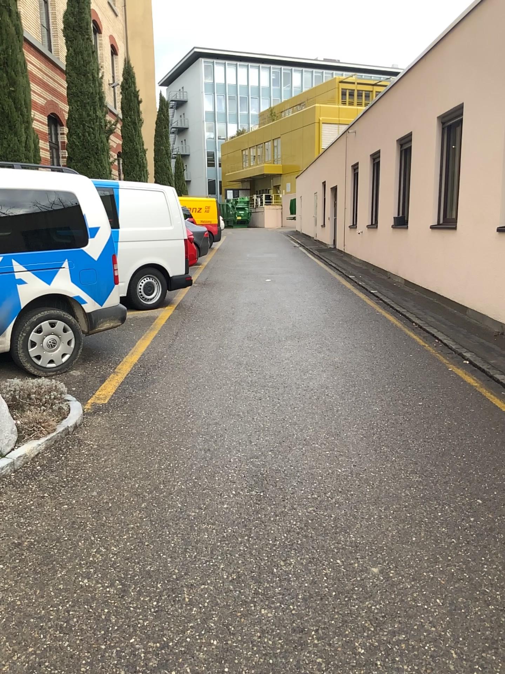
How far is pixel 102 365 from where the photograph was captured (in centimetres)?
499

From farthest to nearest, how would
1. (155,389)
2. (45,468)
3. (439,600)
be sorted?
(155,389)
(45,468)
(439,600)

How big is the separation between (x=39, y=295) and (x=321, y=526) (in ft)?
11.0

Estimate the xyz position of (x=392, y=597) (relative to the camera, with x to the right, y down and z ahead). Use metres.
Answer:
(0.57, 1.08, 2.26)

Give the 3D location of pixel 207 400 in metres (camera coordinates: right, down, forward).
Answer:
(-0.35, 0.56, 4.44)

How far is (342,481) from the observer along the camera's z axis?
10.5ft

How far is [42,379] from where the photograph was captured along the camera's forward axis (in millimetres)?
4406

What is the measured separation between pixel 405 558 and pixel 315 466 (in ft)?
3.13

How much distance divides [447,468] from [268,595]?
1.58 metres

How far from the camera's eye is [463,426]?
13.0 ft

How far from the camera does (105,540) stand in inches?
103

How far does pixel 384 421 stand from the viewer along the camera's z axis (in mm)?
4055

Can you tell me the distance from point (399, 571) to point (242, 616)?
28.9 inches

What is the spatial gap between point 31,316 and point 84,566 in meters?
2.83

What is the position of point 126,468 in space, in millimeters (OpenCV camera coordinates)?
(-742, 824, 3318)

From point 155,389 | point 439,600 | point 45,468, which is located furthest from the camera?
point 155,389

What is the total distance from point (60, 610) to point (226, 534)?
0.81 metres

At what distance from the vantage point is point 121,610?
217 centimetres

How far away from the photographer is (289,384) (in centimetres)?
480

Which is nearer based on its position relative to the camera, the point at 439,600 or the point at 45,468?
the point at 439,600

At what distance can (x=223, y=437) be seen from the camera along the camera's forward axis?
12.5 feet

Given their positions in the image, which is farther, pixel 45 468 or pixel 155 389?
pixel 155 389
